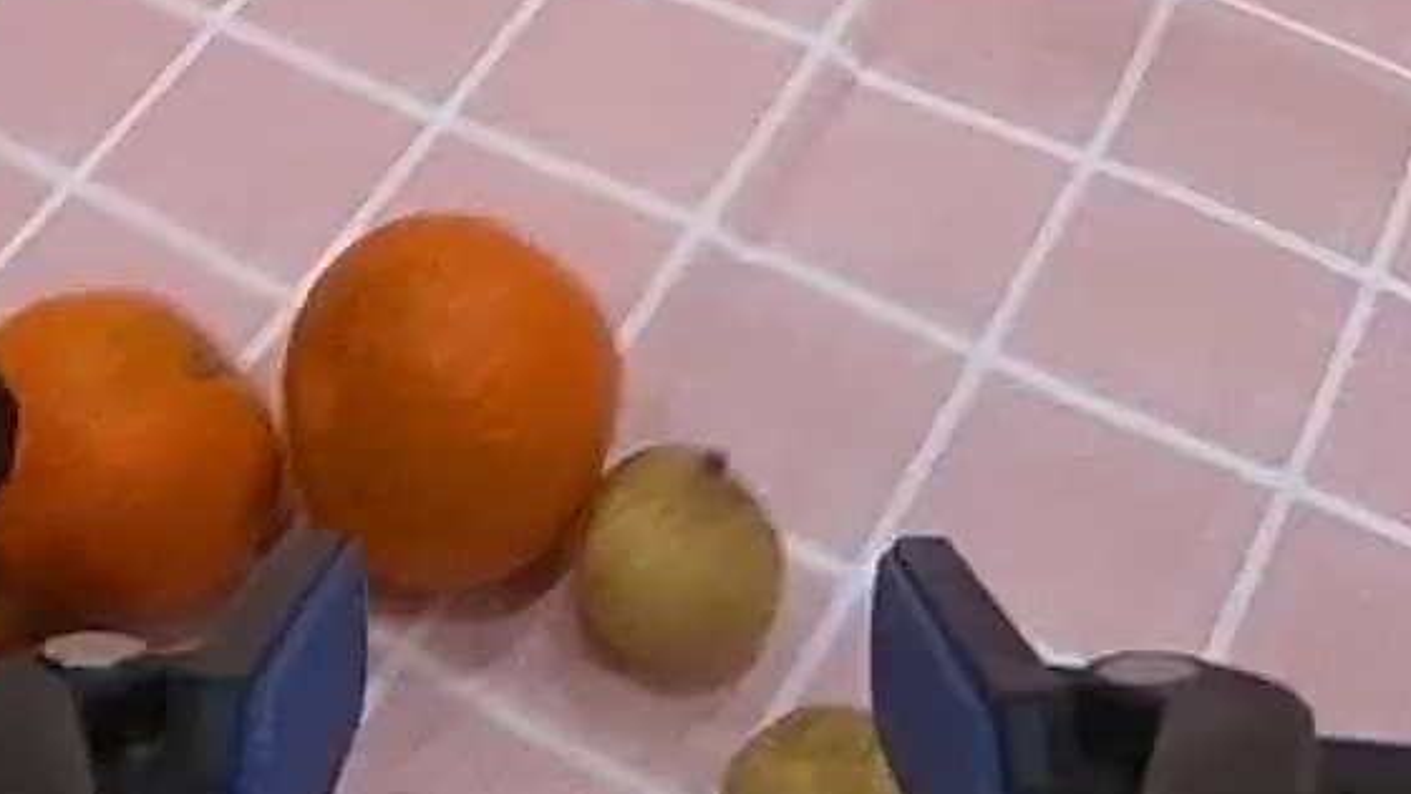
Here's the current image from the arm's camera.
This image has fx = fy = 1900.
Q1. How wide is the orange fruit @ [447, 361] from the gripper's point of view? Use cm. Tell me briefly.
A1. The orange fruit @ [447, 361]: about 4.1 centimetres.

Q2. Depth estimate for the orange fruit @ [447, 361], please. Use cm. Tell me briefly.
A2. Roughly 22.4 centimetres.

